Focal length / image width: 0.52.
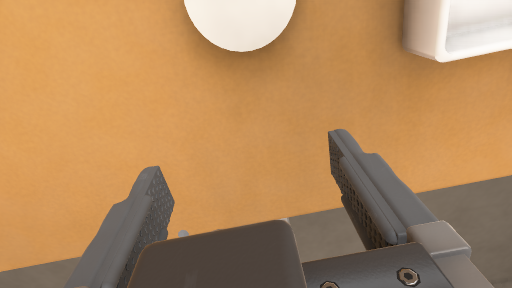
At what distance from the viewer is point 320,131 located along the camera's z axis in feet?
0.986

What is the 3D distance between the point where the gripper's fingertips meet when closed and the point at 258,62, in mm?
139

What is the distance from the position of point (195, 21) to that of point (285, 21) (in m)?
0.074

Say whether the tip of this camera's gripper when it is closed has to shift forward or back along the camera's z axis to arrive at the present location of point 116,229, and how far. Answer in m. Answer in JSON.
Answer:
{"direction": "back", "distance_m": 0.047}

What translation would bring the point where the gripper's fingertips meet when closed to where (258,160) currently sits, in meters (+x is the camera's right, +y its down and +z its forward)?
(0.008, 0.005, 0.156)

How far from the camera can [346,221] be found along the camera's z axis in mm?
1395

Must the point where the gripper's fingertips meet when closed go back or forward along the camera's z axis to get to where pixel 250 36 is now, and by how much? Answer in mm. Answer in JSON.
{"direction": "forward", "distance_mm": 70}

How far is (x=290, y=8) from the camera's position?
0.725ft

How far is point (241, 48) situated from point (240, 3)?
0.113ft

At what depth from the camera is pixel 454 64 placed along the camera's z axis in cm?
27.4

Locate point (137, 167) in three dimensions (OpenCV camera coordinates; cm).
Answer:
(-13.4, 2.7, 30.9)

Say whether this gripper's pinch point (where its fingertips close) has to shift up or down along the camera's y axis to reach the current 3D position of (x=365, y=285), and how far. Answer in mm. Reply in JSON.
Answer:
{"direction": "down", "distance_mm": 18}

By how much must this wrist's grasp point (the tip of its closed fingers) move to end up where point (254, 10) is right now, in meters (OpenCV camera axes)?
(0.004, -0.120, 0.059)

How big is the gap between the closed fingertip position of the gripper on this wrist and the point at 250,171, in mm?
164

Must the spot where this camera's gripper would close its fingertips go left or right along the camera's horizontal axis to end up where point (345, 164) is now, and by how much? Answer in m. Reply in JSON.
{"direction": "right", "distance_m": 0.045}

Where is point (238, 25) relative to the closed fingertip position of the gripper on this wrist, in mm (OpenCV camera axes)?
(-9, -111, 64)

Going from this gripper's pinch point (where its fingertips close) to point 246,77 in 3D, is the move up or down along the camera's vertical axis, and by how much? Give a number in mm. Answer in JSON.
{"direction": "up", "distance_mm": 79}

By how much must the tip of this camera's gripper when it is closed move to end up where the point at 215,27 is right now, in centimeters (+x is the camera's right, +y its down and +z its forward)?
(-2.8, -10.9, 6.5)

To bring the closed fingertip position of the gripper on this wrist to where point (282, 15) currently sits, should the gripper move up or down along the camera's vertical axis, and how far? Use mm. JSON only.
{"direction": "up", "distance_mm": 119}
